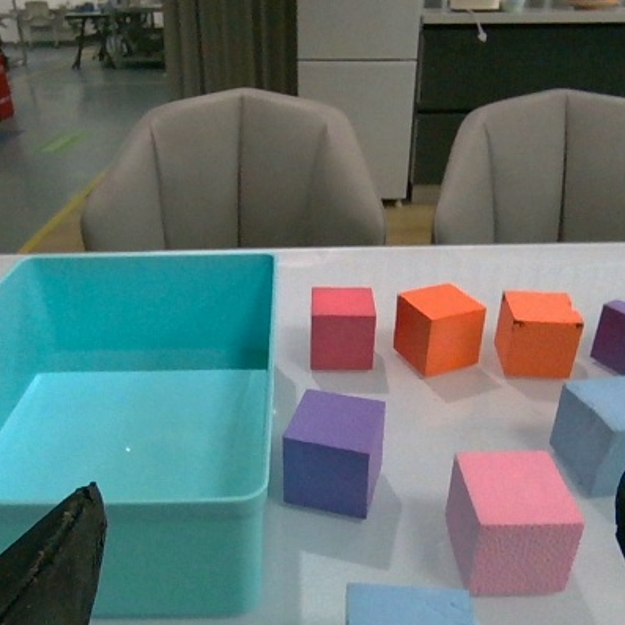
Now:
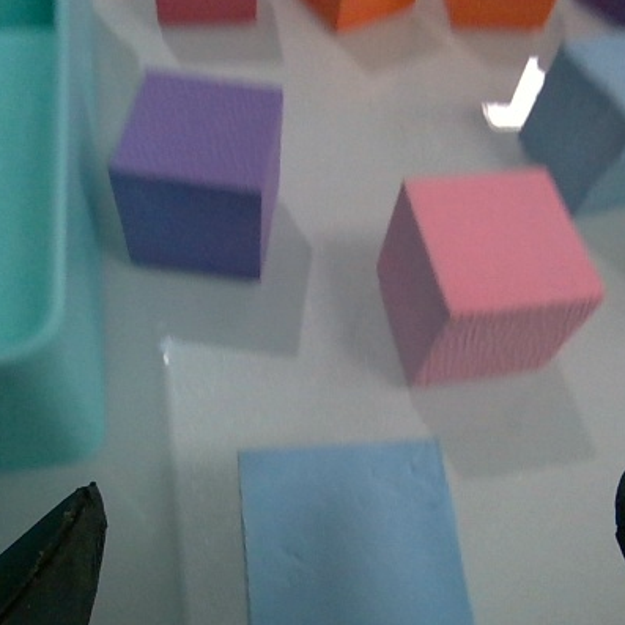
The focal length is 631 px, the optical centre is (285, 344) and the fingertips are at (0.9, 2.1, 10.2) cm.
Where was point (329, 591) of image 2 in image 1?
out of view
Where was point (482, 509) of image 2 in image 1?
out of view
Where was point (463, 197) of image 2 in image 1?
[492, 462]
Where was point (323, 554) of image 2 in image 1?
out of view
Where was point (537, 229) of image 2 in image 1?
[540, 482]
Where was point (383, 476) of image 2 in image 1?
[433, 606]
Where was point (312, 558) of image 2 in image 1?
out of view
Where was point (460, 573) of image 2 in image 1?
out of view
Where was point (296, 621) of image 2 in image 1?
out of view
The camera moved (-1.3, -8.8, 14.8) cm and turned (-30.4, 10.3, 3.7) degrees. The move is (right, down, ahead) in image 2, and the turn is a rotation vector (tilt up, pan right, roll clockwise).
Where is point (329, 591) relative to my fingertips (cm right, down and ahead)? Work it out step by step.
Match in image 1: out of view, so can't triangulate
Depth ≈ 16.7 cm
Right of the camera = (x - centre x) × depth / focal length = (329 - 285) × 16.7 / 631 = 1.2 cm
Down from the camera = (y - centre y) × depth / focal length = (591 - 344) × 16.7 / 631 = 6.5 cm
From the fingertips = (right, down, depth) - fingertips = (1.2, 6.5, 16.7) - (0.9, 2.1, 10.2) = (0.3, 4.4, 6.5) cm
Is that point where the fingertips would close? no
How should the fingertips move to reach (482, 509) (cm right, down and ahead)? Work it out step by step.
Match in image 1: out of view, so can't triangulate
Depth ≈ 24.3 cm
Right of the camera = (x - centre x) × depth / focal length = (482 - 285) × 24.3 / 631 = 7.6 cm
Down from the camera = (y - centre y) × depth / focal length = (509 - 344) × 24.3 / 631 = 6.4 cm
From the fingertips = (right, down, depth) - fingertips = (7.6, 6.4, 24.3) - (0.9, 2.1, 10.2) = (6.7, 4.3, 14.1) cm
Is that point where the fingertips would close? no
